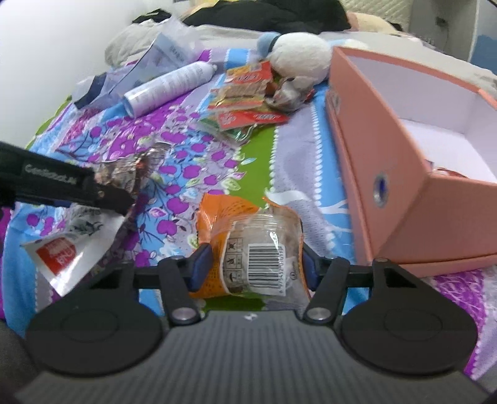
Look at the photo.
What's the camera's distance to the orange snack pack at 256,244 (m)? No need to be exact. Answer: about 0.12 metres
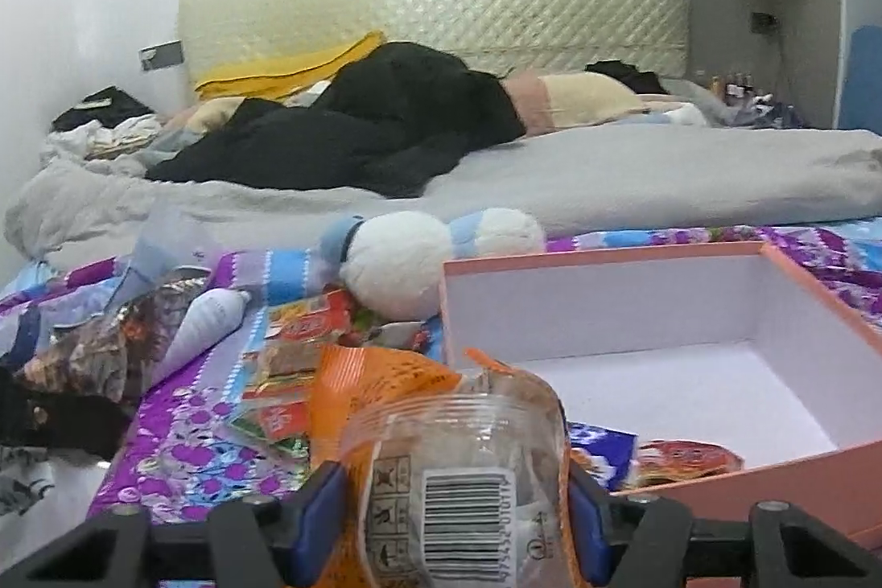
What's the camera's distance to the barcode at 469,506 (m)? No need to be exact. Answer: about 0.12 metres
